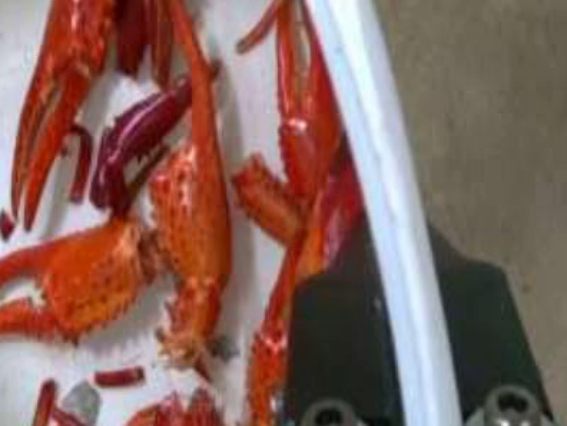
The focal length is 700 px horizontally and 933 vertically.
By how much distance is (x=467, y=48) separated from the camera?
0.770 m

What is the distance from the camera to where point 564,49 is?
727 mm

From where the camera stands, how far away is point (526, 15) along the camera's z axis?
0.746 meters

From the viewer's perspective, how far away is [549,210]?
2.383 feet

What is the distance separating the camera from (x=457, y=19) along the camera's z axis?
777 mm

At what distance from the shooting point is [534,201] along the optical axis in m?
0.732

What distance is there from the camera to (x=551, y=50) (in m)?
0.733
